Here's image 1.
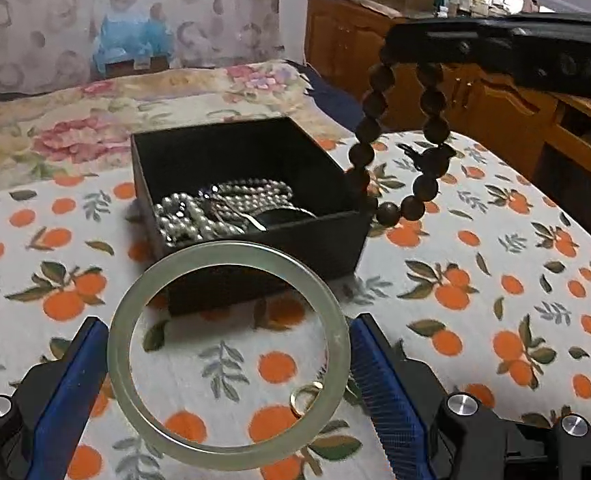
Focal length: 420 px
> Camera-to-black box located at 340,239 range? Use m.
In this image, the depth of the black box located at 340,239 is roughly 0.252 metres.
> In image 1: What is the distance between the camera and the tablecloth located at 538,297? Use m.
Relative to the camera, the tablecloth located at 538,297 sits at a depth of 0.294 metres.
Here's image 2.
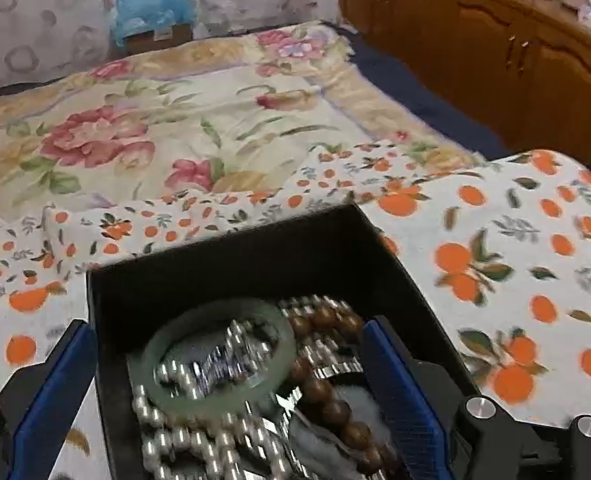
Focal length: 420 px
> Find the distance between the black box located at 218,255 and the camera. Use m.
The black box located at 218,255 appears at a camera distance of 0.184 metres.
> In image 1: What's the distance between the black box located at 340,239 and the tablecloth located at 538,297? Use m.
Measured point to point, the black box located at 340,239 and the tablecloth located at 538,297 are 0.180 metres apart.
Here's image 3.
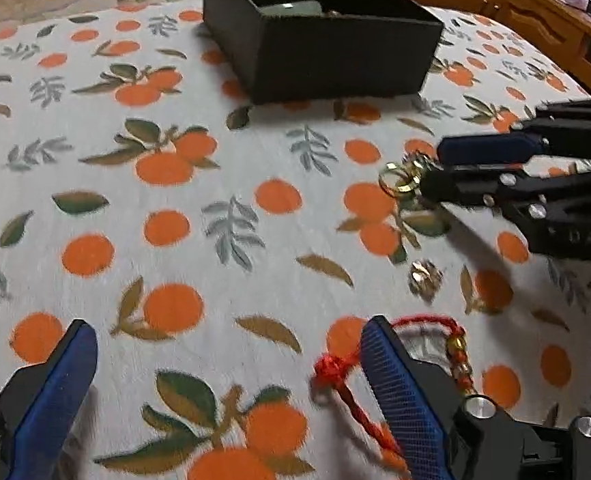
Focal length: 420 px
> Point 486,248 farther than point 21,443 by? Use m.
Subtracting the depth of point 21,443 from that of point 486,248 gives 0.136 metres.
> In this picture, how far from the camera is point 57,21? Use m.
The scene depth at point 57,21 is 0.269 metres.
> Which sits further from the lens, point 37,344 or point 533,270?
From the camera's viewpoint, the farther of point 533,270 and point 37,344 is point 533,270.
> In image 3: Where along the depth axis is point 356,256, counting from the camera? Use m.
Point 356,256 is at a depth of 0.179 metres.
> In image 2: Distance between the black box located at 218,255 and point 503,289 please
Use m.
distance from the black box located at 218,255 to point 503,289 is roughly 0.175 metres
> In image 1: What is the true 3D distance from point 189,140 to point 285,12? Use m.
The 3D distance between point 189,140 and point 285,12 comes to 2.130 metres.
